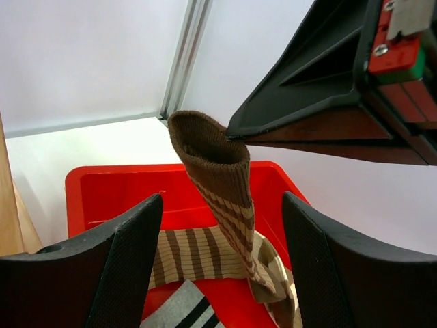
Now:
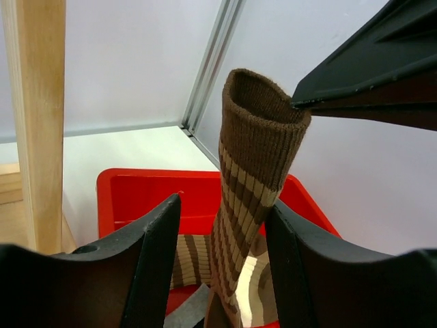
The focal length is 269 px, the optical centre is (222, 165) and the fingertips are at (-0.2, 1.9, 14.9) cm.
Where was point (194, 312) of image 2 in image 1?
[179, 310]
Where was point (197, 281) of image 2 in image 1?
[180, 278]
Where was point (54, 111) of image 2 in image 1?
out of view
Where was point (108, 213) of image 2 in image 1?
[79, 213]
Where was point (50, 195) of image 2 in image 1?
[2, 203]
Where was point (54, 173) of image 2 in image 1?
[2, 181]
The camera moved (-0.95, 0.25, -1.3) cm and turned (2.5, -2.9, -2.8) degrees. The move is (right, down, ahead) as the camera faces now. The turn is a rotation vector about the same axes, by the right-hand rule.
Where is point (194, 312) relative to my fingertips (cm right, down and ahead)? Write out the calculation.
Same point in image 1: (179, 310)
Lens distortion: small, but the shift is too small to rely on once the turn is undone
Estimated depth ≈ 26.9 cm
Right of the camera ≈ -2.8 cm
Down from the camera ≈ 14.9 cm
From the fingertips = (right, down, depth) − fingertips = (-2.8, 14.9, 26.9) − (-0.2, 1.9, 14.9) = (-2.6, 13.0, 12.0) cm
Between the fingers? no
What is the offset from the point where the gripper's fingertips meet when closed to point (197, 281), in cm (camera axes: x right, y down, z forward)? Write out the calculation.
Same point in image 1: (180, 278)
Lens distortion: small
Without the rotation = (180, 278) rotated by (-2.5, 2.9, 2.8) degrees = (187, 289)
Parallax in x = 187 − 197 = -10 px
Pixels from centre = 187 − 222 = -35 px
Depth = (focal length × move right − pixels from centre × move ahead) ÷ parallax = (269 × (-0.95) − (-35) × (-1.3)) ÷ (-10) = (-255.55 − 45.5) ÷ (-10) = -301.05 ÷ (-10) = 30.1 cm
Right of the camera ≈ -2.8 cm
Down from the camera ≈ 13.2 cm
From the fingertips = (right, down, depth) − fingertips = (-2.8, 13.2, 30.1) − (-0.2, 1.9, 14.9) = (-2.6, 11.3, 15.2) cm
Between the fingers? no
